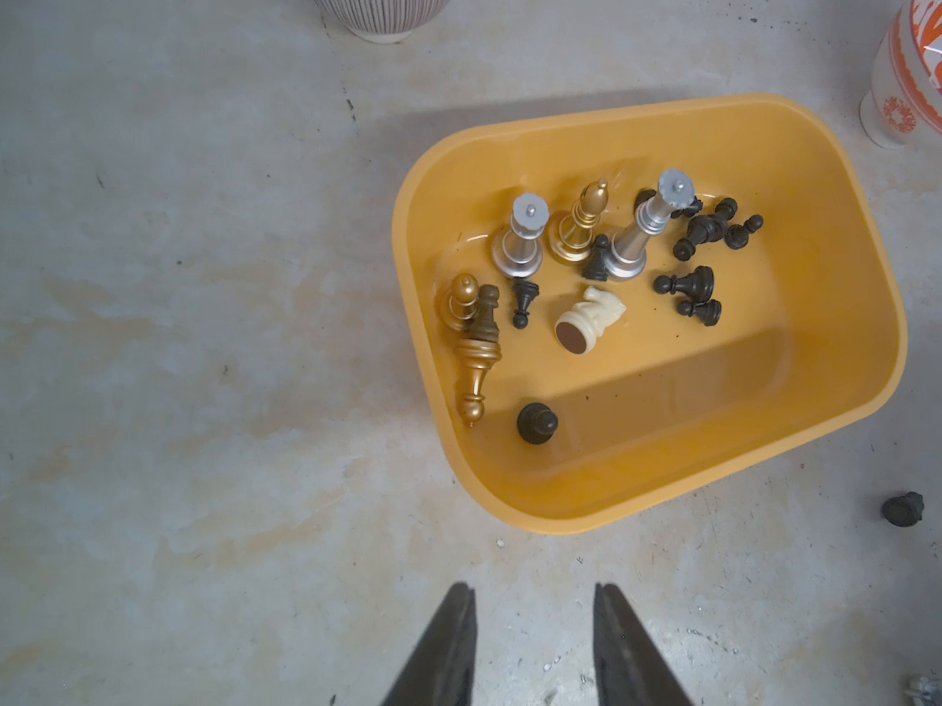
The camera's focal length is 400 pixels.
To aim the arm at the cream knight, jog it 38 mm right and 13 mm up.
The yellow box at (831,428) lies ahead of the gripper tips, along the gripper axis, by 91 mm.
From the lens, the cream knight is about 216 mm away.
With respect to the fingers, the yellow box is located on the right.
